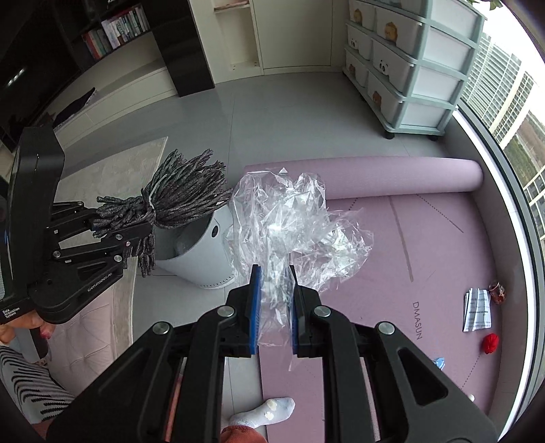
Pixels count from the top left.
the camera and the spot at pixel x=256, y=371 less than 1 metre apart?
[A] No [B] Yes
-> B
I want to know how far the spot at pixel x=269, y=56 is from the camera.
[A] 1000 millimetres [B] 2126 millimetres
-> A
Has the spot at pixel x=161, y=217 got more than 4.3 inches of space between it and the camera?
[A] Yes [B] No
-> A
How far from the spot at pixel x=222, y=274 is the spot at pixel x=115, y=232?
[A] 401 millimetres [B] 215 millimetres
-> A
